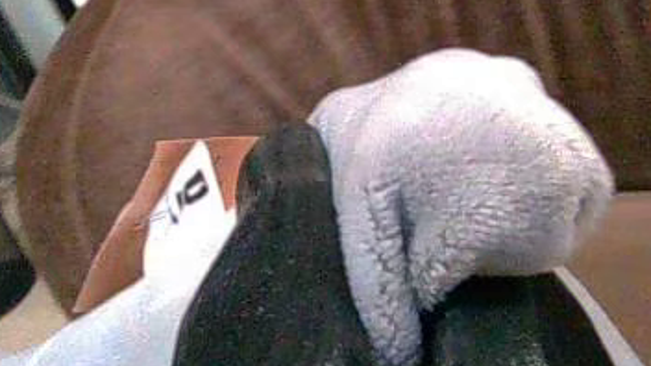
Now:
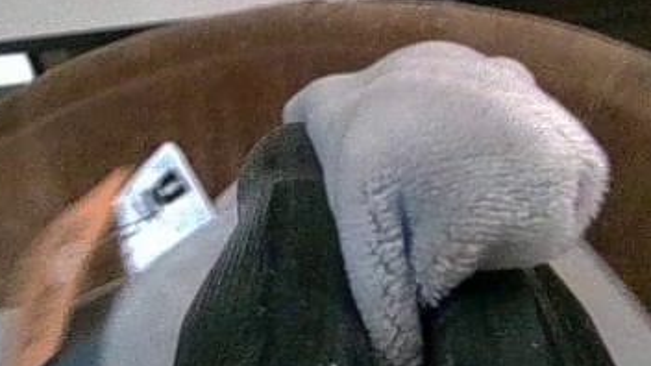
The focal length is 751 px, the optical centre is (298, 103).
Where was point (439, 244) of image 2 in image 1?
moved
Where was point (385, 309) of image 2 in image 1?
moved
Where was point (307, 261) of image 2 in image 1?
on the gripper
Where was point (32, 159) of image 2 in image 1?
out of view
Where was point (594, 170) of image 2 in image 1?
on the gripper
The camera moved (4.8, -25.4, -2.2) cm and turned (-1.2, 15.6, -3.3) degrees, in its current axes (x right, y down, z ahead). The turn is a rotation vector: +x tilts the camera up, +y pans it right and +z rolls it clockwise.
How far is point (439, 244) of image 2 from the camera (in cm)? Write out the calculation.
In image 1: it moved, so can't triangulate
Estimated depth ≈ 6.2 cm
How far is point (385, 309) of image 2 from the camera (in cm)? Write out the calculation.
In image 1: it moved, so can't triangulate
Estimated depth ≈ 6.1 cm
